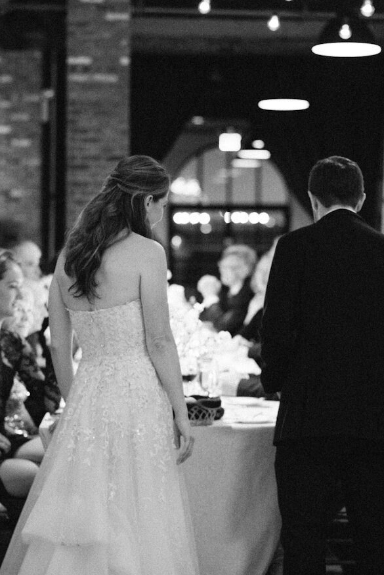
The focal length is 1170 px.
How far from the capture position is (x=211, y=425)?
4.00 metres

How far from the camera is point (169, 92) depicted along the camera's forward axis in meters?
13.9

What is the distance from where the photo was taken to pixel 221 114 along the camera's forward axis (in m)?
14.3

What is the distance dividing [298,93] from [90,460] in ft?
36.2

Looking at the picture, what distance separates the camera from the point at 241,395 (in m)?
5.31

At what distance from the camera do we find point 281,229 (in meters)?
16.3

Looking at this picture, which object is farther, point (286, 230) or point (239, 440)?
point (286, 230)

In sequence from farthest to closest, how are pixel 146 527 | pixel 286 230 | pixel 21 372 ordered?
pixel 286 230 → pixel 21 372 → pixel 146 527

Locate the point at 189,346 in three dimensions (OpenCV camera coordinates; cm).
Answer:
(-1, 24, 480)

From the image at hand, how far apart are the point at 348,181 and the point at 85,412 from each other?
112 centimetres

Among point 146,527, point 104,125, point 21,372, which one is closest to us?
point 146,527

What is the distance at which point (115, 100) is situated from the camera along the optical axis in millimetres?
8901

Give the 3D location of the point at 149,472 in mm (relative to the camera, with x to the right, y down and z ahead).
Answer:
(-126, 553, 3490)

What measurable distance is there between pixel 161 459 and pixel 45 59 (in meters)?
9.51

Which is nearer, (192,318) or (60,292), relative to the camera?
(60,292)

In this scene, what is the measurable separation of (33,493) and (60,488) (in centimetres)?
14

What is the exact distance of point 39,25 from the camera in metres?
11.8

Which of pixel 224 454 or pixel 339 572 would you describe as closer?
pixel 224 454

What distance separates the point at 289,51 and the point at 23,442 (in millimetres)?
9880

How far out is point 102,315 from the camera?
3.52 metres

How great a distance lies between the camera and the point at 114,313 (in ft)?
11.5

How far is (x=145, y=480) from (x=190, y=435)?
0.71 ft

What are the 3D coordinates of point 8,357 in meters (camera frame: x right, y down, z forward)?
(-0.74, 0.28, 4.70)
